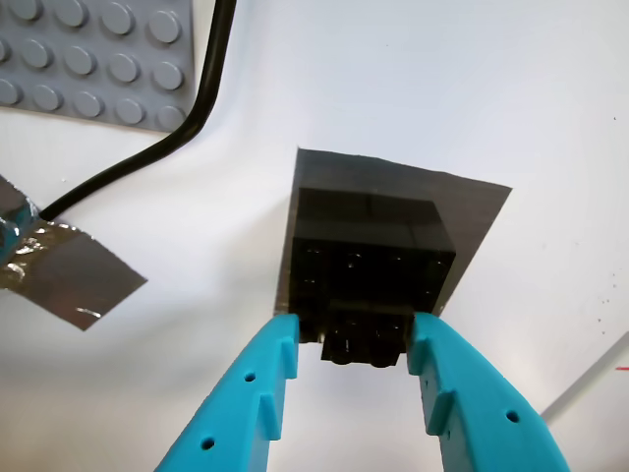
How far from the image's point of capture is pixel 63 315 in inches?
4.36

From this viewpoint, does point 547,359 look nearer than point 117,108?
No

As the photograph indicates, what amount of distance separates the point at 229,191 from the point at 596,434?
0.527 feet

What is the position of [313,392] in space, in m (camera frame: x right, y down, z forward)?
(0.003, 0.047, 0.129)

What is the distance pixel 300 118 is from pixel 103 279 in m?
0.069

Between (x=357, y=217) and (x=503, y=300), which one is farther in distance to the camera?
(x=503, y=300)

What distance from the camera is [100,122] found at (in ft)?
0.250

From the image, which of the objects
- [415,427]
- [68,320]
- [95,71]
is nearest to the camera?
[95,71]

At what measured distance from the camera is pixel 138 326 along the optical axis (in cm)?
11.3

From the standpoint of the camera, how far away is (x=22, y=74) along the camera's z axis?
69mm

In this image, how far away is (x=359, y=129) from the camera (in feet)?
0.252

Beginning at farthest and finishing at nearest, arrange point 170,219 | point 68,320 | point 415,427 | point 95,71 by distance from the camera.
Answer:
point 415,427 → point 68,320 → point 170,219 → point 95,71

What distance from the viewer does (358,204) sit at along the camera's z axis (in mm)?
80

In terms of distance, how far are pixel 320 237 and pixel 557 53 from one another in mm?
56

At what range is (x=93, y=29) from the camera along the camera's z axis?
2.50 inches

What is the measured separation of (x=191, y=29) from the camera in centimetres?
6.4

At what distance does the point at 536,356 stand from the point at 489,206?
0.191ft

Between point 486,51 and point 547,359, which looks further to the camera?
point 547,359

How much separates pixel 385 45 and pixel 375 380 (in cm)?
9.8

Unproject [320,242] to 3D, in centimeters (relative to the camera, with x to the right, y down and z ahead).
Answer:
(0.3, -0.3, 6.7)

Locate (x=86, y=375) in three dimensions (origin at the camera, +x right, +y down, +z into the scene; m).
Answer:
(-0.074, 0.040, 0.127)

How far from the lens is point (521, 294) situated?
0.101 metres

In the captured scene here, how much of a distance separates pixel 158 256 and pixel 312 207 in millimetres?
46
